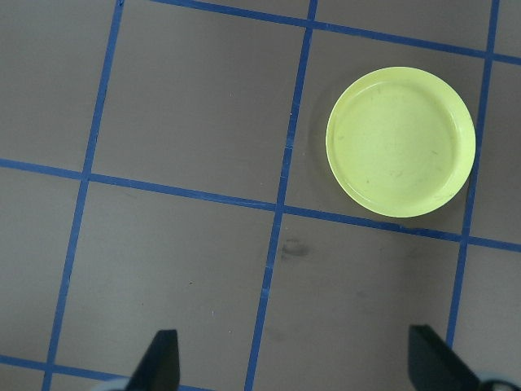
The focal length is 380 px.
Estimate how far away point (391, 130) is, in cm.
47.4
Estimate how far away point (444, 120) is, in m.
0.473
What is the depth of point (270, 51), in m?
0.477
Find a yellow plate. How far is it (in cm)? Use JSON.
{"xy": [400, 138], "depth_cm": 47.4}
